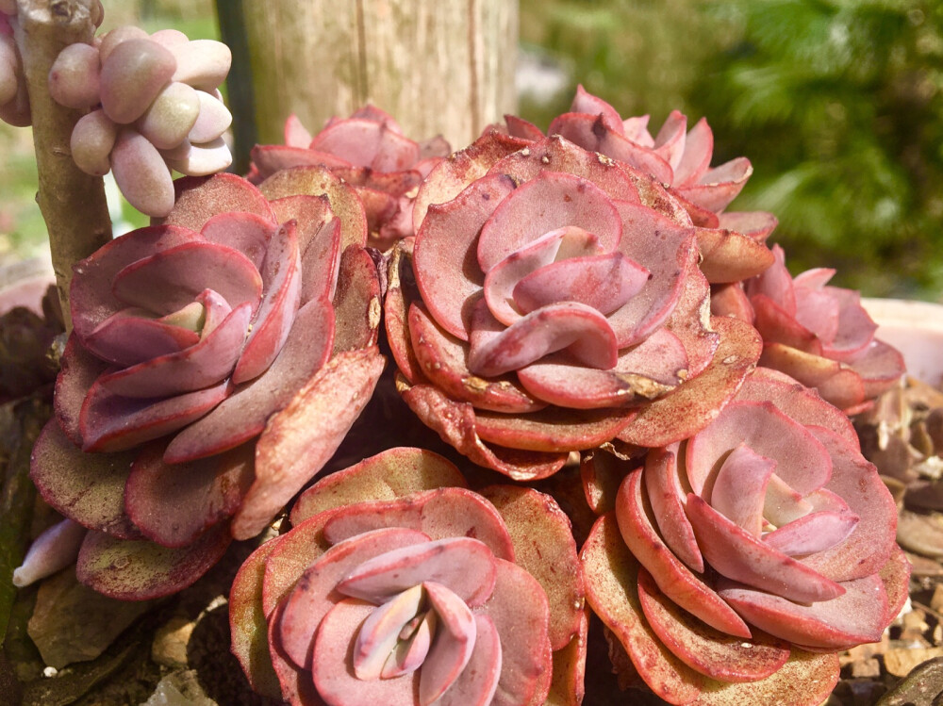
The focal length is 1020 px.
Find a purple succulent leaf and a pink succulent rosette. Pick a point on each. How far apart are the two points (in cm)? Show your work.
Purple succulent leaf: at (426, 519), depth ≈ 22.2 cm
Pink succulent rosette: at (205, 378), depth ≈ 22.1 cm
Offset across the image ≈ 5.7 cm
Depth offset = 22.2 - 22.1 = 0.1 cm
Total distance = √(offset across the image² + depth offset²) = √(5.7² + 0.1²) = 5.7 cm
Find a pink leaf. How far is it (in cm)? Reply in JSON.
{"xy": [423, 566], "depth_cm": 20.7}
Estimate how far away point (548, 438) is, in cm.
21.6
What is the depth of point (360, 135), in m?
0.300
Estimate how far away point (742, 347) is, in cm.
25.0
